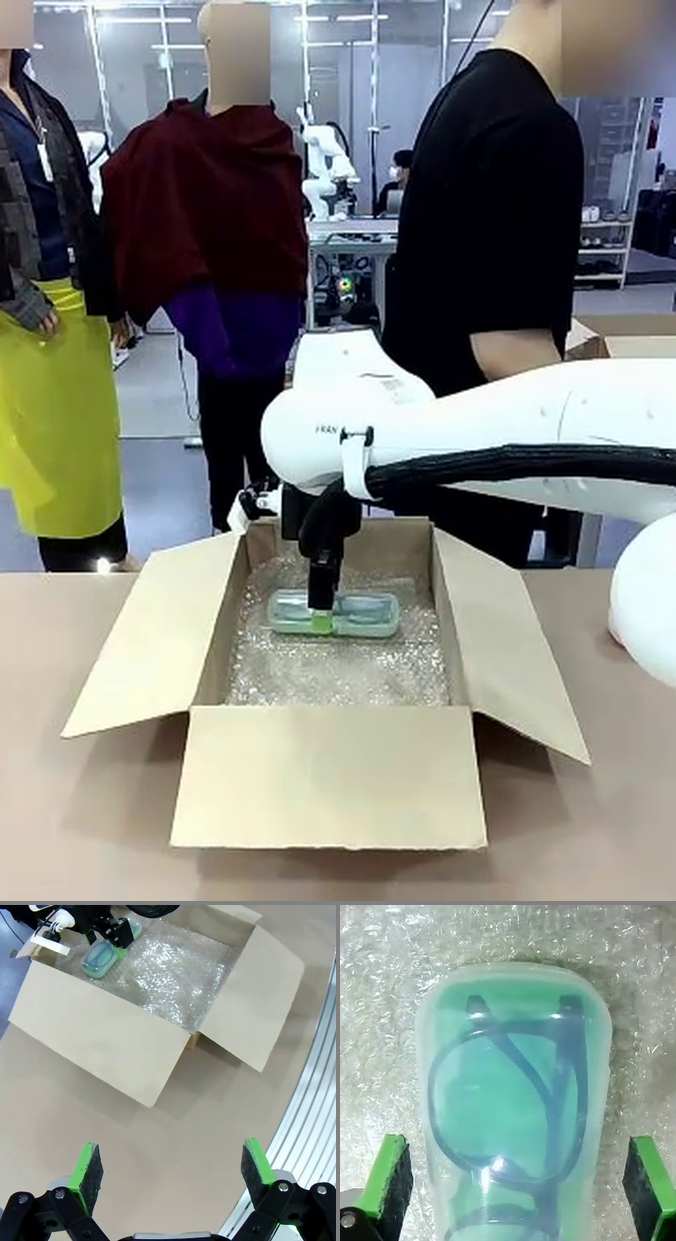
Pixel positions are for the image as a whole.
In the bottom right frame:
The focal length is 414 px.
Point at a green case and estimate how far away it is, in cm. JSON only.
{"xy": [510, 1107], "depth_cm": 12.7}
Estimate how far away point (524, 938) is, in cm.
13.7
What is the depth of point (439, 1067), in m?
0.13
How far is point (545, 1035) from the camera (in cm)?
12.0
